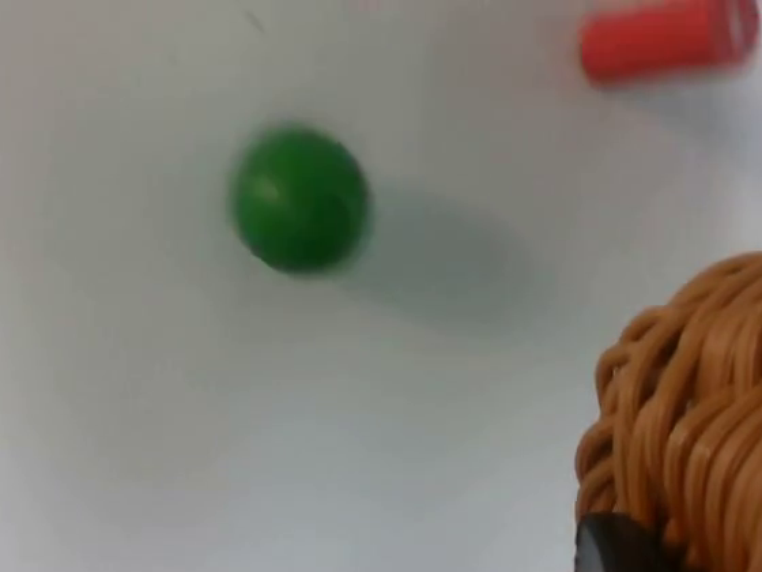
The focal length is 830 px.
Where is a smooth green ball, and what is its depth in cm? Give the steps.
Pixel: (301, 199)
Opposite edges: (300, 125), (300, 273)
Size in the image = 273 − 125 = 148 px
Physical size ≈ 4.5 cm
Depth = focal length × physical size / size in the image = 830 × 4.5 / 148 = 25.2 cm
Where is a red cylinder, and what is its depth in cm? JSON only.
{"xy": [664, 38], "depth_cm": 31.1}
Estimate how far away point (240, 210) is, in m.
0.26
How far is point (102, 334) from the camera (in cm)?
26.1
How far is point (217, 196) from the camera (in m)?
0.27
